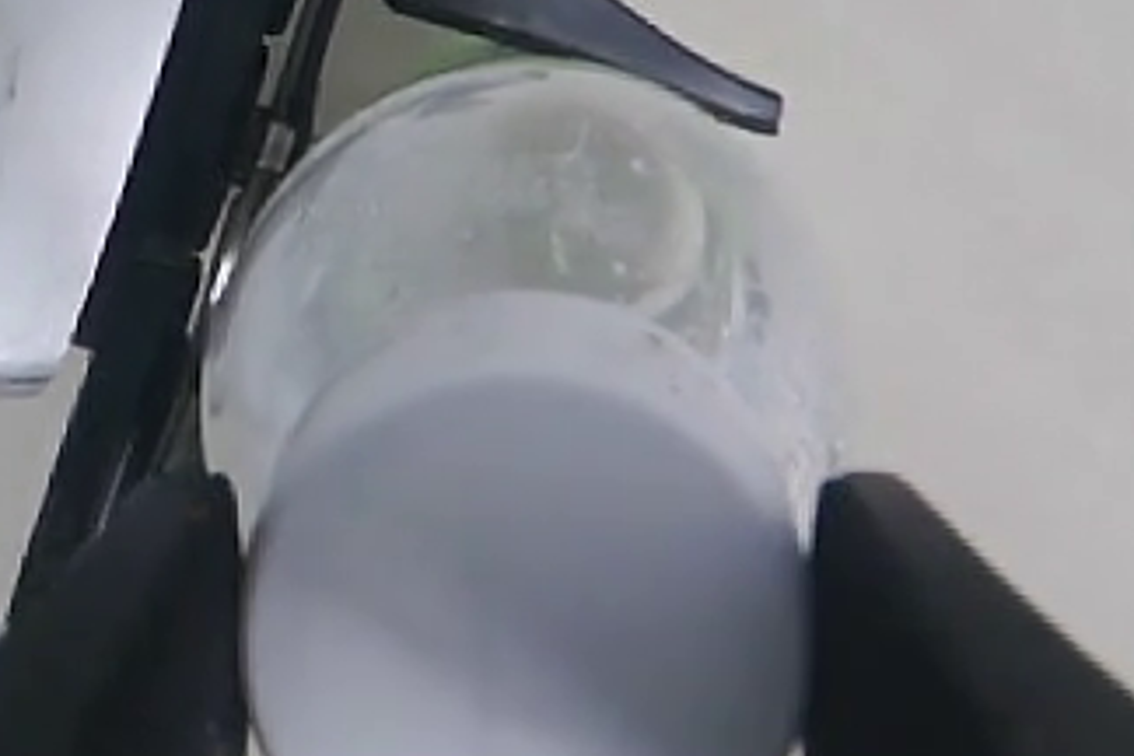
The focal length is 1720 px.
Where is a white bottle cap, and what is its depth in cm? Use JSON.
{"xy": [551, 488], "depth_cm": 10.3}
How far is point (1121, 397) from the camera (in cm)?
34.7
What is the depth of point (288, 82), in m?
0.249
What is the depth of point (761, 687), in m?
0.101
